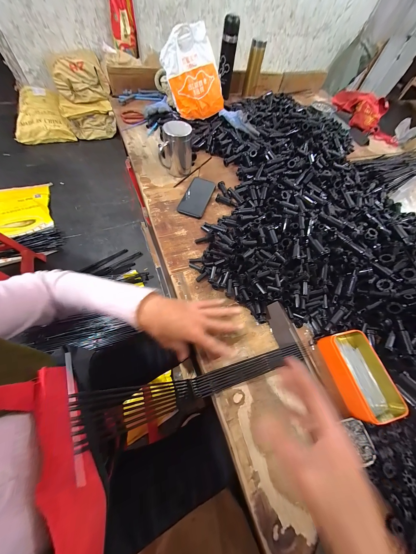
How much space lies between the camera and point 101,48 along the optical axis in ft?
5.232

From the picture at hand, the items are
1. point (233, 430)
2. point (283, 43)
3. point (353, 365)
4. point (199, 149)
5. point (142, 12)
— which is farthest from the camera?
point (283, 43)

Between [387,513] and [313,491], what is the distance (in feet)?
0.880

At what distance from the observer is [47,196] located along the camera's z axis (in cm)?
137.2

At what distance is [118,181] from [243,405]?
1.643m

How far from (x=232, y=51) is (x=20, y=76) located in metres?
2.148

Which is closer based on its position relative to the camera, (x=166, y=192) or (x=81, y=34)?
(x=166, y=192)

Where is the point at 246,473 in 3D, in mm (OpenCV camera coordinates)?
(60, 307, 287)

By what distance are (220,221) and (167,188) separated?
207 mm

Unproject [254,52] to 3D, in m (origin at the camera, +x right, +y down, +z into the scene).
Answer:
(0.195, -0.940, 0.771)

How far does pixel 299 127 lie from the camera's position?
2.237 feet

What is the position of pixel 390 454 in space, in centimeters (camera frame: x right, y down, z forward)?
(29.0, 28.2, 29.2)

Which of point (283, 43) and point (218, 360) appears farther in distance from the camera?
point (283, 43)

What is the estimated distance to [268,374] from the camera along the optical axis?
0.356 meters

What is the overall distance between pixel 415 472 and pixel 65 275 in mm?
657

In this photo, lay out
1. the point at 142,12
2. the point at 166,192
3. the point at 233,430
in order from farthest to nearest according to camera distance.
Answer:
1. the point at 142,12
2. the point at 166,192
3. the point at 233,430

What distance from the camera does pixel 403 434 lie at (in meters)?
0.310

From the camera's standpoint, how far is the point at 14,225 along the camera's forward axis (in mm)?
1225

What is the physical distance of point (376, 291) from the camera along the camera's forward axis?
0.397 meters

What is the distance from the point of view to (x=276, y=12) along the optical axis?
164.8 centimetres

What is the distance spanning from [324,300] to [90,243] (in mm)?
1397

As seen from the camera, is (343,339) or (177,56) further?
(177,56)

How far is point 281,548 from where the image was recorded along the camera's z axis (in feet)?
0.831
